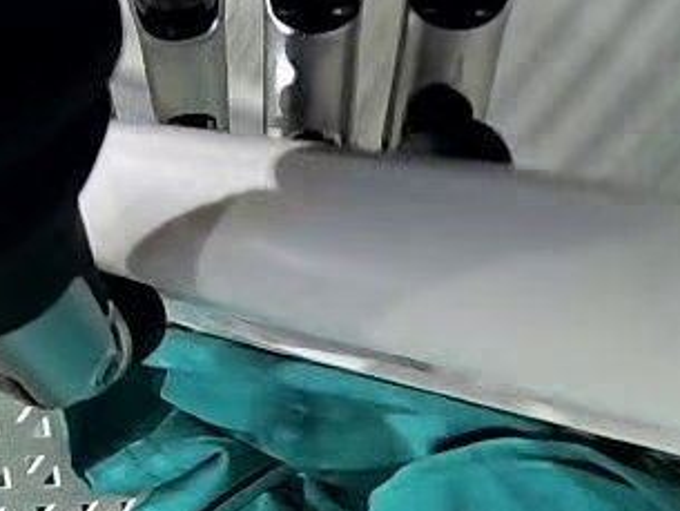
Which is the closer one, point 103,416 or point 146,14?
point 146,14

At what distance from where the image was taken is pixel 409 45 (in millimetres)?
122

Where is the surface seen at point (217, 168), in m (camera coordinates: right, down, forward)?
(-0.018, -0.013, 0.106)

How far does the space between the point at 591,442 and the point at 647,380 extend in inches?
1.49

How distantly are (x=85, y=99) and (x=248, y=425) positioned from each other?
4.19 inches

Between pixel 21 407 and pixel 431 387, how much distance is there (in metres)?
0.10

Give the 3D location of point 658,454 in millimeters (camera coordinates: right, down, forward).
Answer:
(49, 31, 115)

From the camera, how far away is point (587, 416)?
9.7 centimetres

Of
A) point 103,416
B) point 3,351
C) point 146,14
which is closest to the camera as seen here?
point 3,351

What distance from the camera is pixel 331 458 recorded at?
6.05 inches

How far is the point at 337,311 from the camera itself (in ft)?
0.33

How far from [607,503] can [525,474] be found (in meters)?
0.01

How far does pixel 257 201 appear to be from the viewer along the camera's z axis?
0.336 feet

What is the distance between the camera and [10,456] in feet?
0.52

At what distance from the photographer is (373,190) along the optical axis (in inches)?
3.86

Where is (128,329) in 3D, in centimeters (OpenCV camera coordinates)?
(-3.1, 1.1, 10.1)

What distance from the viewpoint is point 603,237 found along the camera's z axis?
3.46 inches

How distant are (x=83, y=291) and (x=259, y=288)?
0.03 metres

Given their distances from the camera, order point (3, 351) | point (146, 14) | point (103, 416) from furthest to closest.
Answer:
1. point (103, 416)
2. point (146, 14)
3. point (3, 351)

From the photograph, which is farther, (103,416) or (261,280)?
(103,416)

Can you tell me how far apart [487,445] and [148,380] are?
78 millimetres

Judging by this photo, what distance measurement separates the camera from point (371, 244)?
0.10 meters
